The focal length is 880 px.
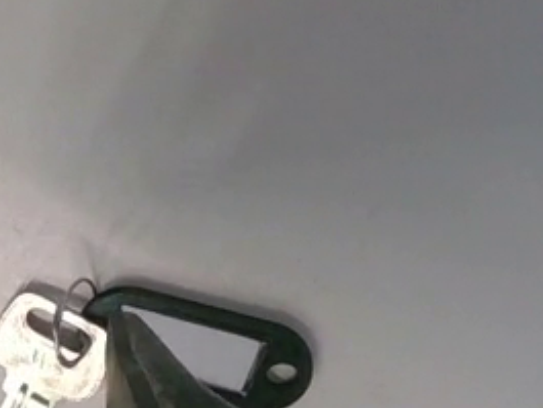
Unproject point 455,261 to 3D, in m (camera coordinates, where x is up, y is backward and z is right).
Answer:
(-0.011, -0.181, 0.033)

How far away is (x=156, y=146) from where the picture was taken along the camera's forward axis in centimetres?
16.7

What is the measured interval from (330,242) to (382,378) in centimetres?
3.2

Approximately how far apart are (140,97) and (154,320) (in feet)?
0.153

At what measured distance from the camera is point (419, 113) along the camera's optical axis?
17.0 cm

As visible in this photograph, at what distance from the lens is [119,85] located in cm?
16.3

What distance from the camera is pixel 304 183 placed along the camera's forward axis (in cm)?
17.3

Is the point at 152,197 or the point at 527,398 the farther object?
the point at 527,398

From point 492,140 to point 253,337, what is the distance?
5.8cm

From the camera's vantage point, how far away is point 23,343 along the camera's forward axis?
0.590 feet

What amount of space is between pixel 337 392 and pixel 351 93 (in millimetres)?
63

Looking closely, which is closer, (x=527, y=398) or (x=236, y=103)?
(x=236, y=103)

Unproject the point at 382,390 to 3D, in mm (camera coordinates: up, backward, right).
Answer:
(-38, -190, 21)

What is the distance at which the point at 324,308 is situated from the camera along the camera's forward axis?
0.182 m

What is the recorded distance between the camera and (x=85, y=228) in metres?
0.172

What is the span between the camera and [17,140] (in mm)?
165

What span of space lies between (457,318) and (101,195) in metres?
0.074

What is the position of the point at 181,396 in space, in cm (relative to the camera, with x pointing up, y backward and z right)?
(-2.2, -10.2, -1.1)

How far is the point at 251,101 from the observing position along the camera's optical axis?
16.6 centimetres

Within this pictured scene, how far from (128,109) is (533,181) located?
7.5 cm
